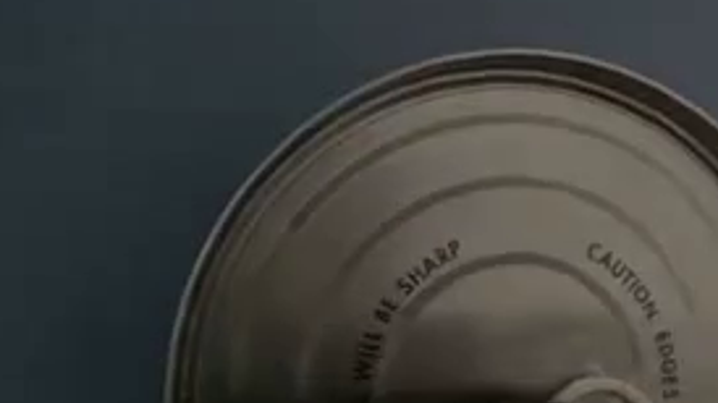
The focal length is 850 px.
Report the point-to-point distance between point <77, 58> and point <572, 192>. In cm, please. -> 7.0
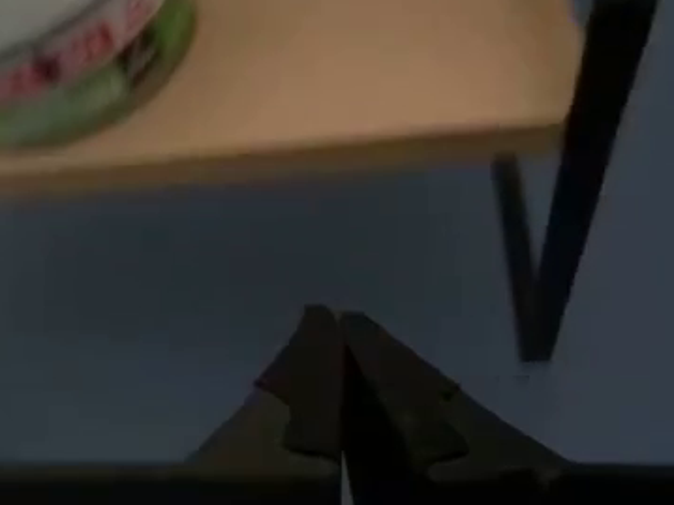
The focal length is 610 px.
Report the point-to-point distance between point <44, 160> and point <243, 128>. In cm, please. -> 5.7
